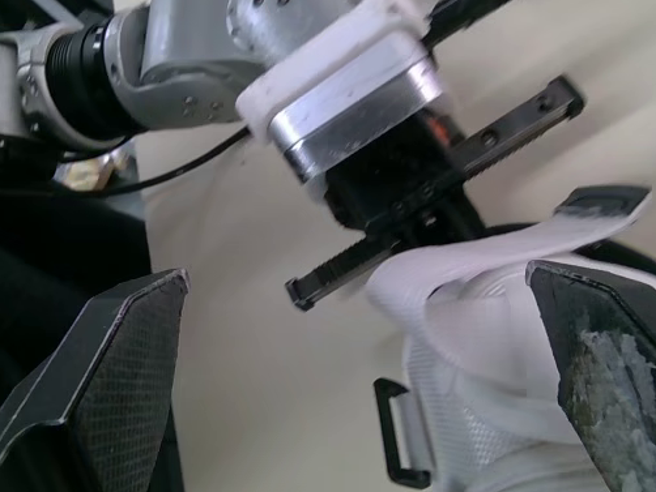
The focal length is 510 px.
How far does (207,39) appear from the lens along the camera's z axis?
0.219 m

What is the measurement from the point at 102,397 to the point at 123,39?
0.215 metres

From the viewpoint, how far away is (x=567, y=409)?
0.294ft

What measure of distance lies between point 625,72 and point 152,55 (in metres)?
0.209

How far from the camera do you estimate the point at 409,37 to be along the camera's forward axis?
0.409 feet

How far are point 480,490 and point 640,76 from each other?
0.188m

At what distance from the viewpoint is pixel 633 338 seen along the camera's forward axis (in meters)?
0.072

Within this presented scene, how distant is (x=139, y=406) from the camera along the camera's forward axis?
76mm

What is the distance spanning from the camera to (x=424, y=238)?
0.579 ft

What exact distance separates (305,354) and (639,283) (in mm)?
176

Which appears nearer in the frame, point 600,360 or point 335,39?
point 600,360

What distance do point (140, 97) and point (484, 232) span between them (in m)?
0.169

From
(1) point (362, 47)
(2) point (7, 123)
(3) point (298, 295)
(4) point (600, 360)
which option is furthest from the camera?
(2) point (7, 123)

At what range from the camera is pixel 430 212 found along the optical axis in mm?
171

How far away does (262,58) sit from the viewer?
0.683 feet

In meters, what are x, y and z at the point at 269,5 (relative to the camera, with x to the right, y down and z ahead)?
(-0.023, -0.095, 0.199)

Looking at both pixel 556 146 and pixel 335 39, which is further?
pixel 556 146

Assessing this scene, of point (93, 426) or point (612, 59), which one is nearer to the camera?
point (93, 426)

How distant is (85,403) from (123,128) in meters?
0.241

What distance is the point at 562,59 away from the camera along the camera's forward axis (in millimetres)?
240

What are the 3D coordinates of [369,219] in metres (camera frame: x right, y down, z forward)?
(0.013, -0.008, 0.165)

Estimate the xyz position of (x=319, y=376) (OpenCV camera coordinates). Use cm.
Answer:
(-0.4, 5.9, 23.1)

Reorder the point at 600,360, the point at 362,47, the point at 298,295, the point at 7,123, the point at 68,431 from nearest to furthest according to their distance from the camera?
the point at 68,431 < the point at 600,360 < the point at 362,47 < the point at 298,295 < the point at 7,123
